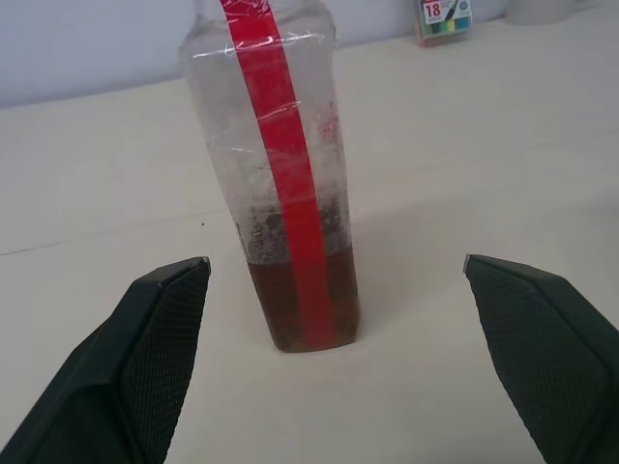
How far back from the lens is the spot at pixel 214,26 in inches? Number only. 4.4
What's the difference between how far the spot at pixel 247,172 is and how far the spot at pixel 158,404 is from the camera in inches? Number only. 2.5
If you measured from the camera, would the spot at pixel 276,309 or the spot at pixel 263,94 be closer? spot at pixel 263,94
